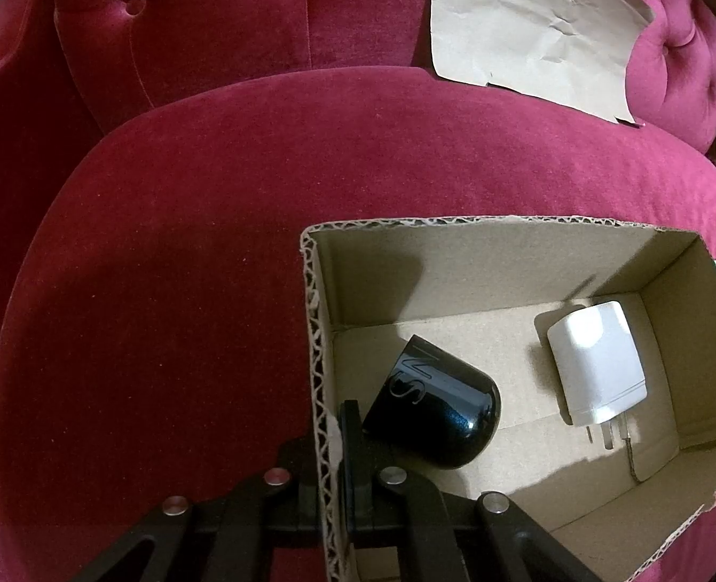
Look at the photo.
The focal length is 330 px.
### I want to know how far the spot at pixel (418, 371) is from the camera. Answer in centimetres.
9.9

### what's the real distance the spot at pixel (539, 93) to the spot at pixel (303, 45)
Answer in centimetres.
24.2

### distance from camera to the spot at pixel (432, 109)? Answer in centimetres.
23.0

### How far is the spot at pixel (318, 406) from where the picture was taken? Answer in centimetres.
6.9

### What is the distance between the camera and the spot at pixel (505, 114)? Answer in centimetres.
23.4

